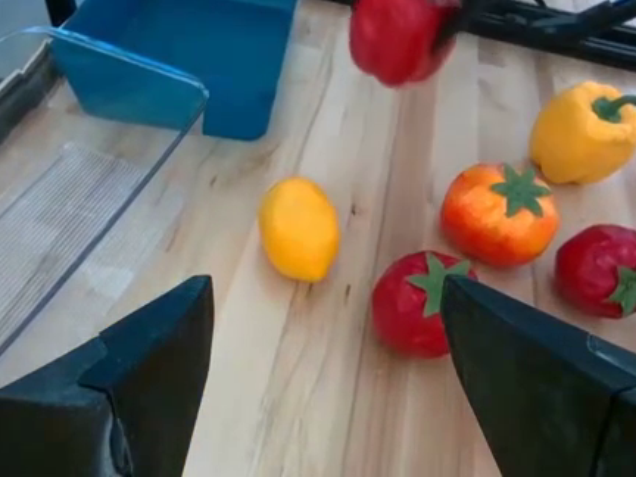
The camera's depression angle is 54 degrees.
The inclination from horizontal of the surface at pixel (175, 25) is 1 degree.
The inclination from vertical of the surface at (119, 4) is 3 degrees.
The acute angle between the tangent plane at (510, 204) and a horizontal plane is 17 degrees.
